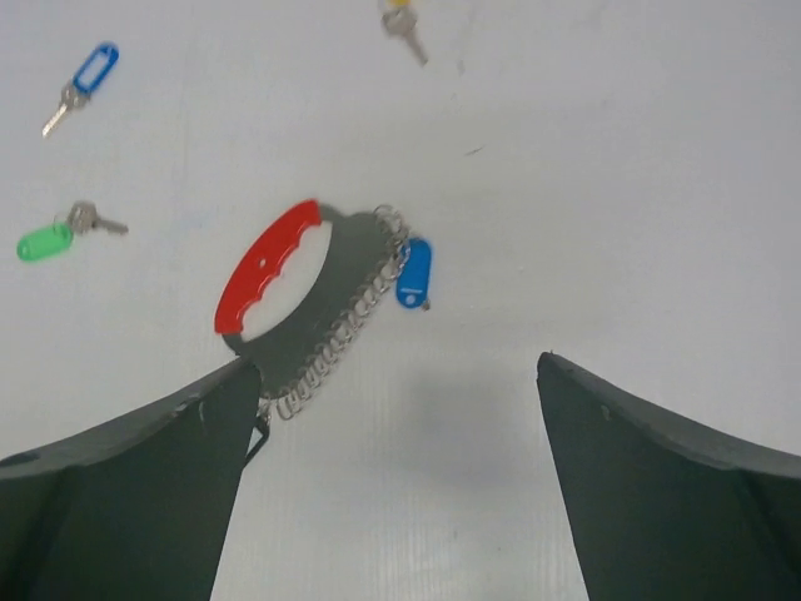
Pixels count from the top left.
The distance separating the thin silver key at (73,99) from the fingertips is 41 cm.
Straight-line range from the fingertips to the blue-tagged key at (102,61): 41 cm.
With respect to the gripper tips, the lateral displacement of the green-tagged key at (48,241) is 27 cm left.
